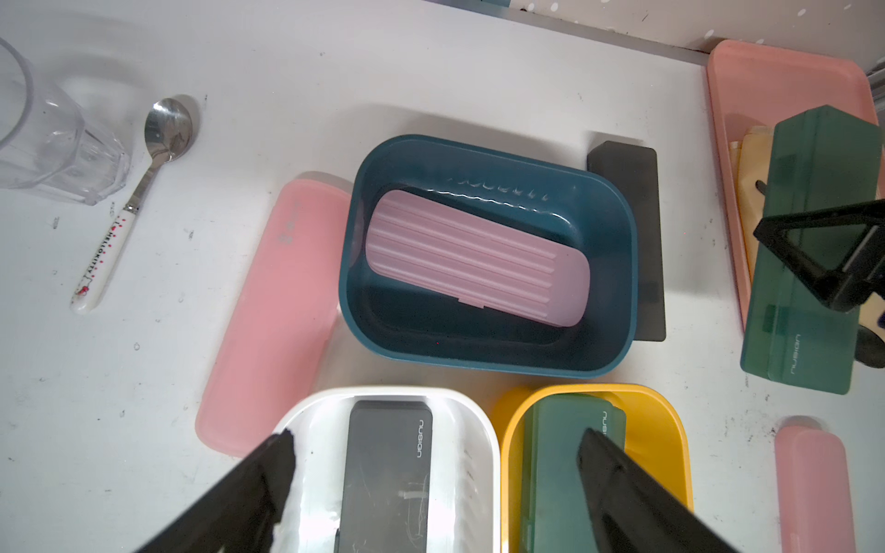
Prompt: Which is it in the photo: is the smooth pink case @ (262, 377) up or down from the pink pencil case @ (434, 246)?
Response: down

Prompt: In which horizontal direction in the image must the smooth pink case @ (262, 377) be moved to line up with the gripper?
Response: right

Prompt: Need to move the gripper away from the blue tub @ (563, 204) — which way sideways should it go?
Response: left

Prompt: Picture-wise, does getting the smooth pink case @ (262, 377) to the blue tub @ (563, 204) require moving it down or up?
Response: up

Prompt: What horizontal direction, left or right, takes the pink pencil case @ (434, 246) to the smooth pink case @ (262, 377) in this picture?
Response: left

